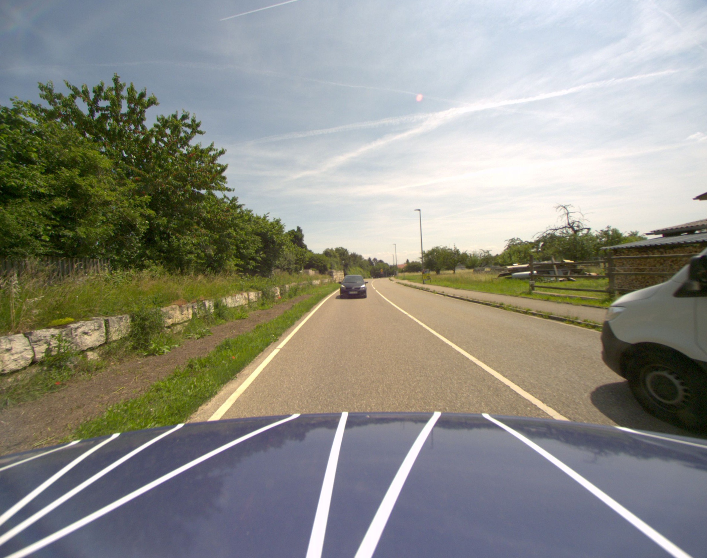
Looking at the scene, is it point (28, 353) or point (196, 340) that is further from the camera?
point (196, 340)

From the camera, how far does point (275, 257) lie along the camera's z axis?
22949 mm

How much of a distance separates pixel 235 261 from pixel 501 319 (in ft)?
44.3

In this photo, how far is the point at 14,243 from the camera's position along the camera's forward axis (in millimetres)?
5257

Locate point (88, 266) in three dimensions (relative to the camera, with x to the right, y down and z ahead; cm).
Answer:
(-741, -35, 742)

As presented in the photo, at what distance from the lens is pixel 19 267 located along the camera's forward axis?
18.8 feet

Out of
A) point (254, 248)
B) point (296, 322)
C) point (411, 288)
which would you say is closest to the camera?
point (296, 322)

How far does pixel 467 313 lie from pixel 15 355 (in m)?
11.4

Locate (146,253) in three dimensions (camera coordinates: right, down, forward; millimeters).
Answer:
(-7710, -945, 9946)

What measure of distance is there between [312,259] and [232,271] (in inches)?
1364

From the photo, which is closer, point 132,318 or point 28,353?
point 28,353

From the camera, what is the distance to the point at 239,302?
460 inches

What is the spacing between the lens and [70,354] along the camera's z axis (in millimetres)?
4590

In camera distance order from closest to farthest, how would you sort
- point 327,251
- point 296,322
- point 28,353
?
point 28,353
point 296,322
point 327,251

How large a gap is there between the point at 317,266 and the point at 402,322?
133ft

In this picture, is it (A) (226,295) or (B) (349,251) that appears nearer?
(A) (226,295)

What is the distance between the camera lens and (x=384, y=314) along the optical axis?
1094 centimetres

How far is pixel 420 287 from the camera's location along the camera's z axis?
25930 mm

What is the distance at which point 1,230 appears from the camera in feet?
16.0

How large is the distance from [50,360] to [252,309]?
840cm

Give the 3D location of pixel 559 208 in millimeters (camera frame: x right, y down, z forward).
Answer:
(20035, -6847, 27147)

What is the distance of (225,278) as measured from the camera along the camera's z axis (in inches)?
551

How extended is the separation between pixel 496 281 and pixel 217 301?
68.1 ft
